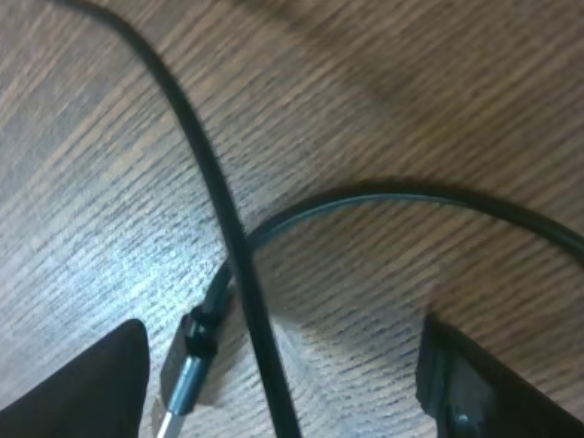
Identify whether the metal-tipped plug seen at (189, 355) is left or right of the gripper in the image. Use a full sentence. Answer: With the gripper as reference, the metal-tipped plug seen at (189, 355) sits to the left.
Looking down the gripper's axis, how far ahead of the tips is the metal-tipped plug seen at (189, 355) in metres? Use a full sentence. Answer: The fingertips would come level with the metal-tipped plug seen at (189, 355) after a forward move of 0.013 m.
Is the metal-tipped plug seen at (189, 355) higher or lower than the gripper's aim point in the wrist camera, and by what distance in metres? Use a full sentence. Answer: In the wrist view, the vertical jog that puts the tool tip in line with the metal-tipped plug seen at (189, 355) is 0.016 m down.
